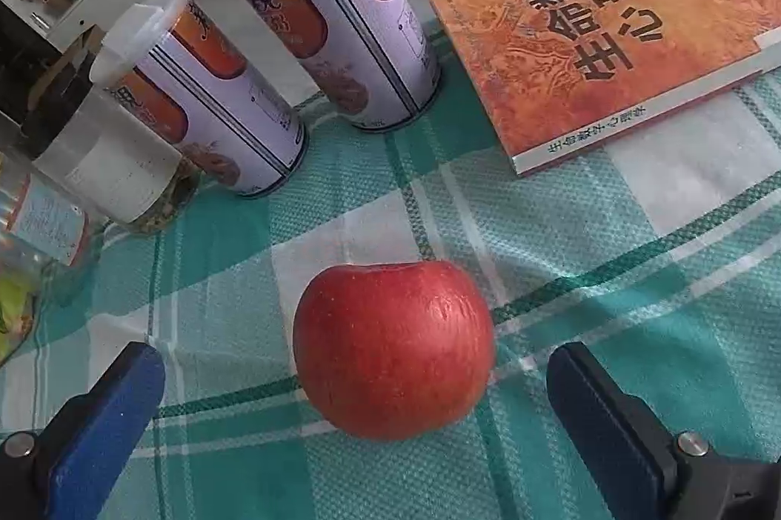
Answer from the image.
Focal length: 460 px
[INFO] the red apple width across (millimetres): 62
[INFO] the red apple depth estimate (millimetres): 119
[INFO] the orange book range from camera (millimetres): 171
[INFO] depth of the gold-lidded jar (millimetres): 268
